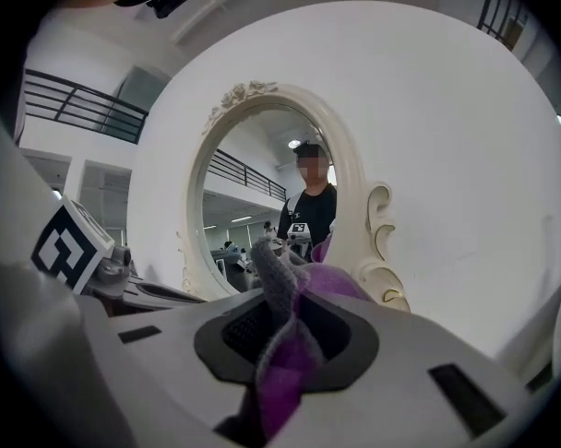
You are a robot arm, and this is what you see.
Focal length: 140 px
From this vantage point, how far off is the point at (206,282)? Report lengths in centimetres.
36.4 centimetres
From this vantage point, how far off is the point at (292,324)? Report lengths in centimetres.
8.4 centimetres
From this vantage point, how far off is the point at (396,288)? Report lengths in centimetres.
17.2 centimetres
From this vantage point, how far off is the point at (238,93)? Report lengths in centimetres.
32.2 centimetres
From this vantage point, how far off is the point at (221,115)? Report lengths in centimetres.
37.0 centimetres
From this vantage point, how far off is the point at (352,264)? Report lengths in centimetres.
20.5 centimetres
